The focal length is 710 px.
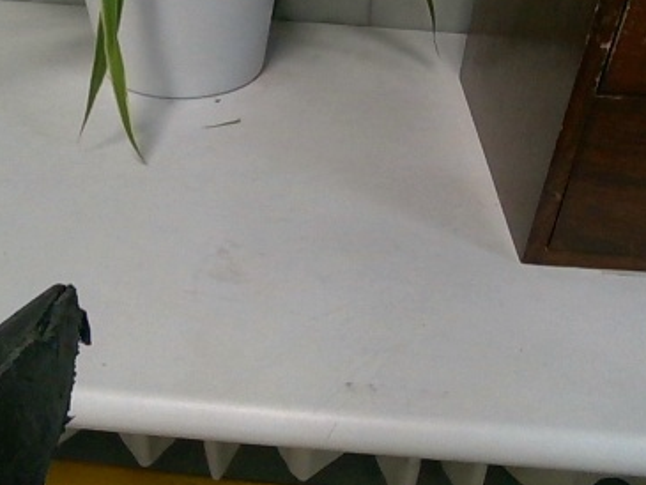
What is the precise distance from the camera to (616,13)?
323 mm

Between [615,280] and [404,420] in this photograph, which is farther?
[615,280]

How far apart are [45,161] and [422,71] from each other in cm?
32.9

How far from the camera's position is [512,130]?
0.449 meters

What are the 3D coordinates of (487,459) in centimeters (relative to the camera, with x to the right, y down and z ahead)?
(7.5, 9.9, 33.5)

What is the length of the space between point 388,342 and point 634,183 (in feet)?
0.518

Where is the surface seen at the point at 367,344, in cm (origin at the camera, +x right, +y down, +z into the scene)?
(2.2, 5.1, 36.6)

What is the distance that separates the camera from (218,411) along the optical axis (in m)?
0.330

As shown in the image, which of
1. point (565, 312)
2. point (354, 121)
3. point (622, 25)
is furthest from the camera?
point (354, 121)

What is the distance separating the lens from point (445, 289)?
402mm

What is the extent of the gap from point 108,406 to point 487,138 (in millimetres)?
323

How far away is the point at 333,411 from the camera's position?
0.333m

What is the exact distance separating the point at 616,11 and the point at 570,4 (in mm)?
38

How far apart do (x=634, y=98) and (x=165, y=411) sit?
0.273 metres

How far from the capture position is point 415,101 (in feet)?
1.890

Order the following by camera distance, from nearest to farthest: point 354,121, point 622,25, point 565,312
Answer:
point 622,25 < point 565,312 < point 354,121

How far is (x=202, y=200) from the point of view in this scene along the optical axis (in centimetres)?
45.1

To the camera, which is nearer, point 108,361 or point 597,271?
point 108,361

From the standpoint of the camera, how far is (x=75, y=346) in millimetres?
98

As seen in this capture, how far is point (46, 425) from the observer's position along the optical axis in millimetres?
90

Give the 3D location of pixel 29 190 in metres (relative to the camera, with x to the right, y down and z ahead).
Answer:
(-0.189, -0.034, 0.446)

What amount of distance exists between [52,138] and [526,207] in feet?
1.069

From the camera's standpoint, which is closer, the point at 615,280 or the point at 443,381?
the point at 443,381
